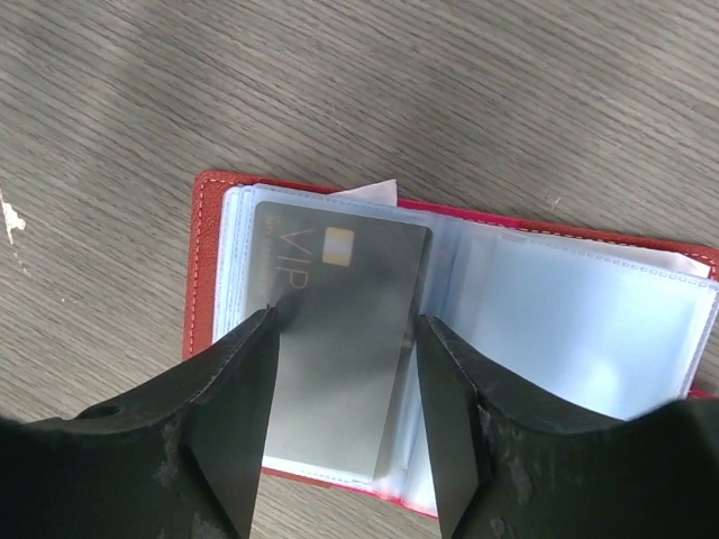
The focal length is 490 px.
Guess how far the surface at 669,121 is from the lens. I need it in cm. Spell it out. thirteen centimetres
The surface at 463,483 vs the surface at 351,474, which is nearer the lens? the surface at 463,483
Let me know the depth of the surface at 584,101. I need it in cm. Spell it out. fourteen centimetres
